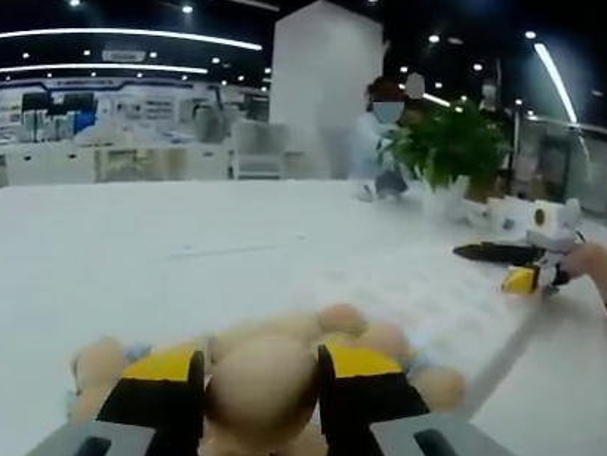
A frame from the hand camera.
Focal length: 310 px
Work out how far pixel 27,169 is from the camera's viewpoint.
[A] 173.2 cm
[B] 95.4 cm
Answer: A
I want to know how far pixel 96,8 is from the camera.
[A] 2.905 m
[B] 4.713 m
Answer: A
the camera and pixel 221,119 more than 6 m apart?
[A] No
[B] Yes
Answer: A
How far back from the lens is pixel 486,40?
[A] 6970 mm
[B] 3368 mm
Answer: B
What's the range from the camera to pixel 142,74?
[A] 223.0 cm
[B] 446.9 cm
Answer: B
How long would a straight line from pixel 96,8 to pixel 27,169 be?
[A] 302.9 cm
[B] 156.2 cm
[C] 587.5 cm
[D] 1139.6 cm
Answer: A
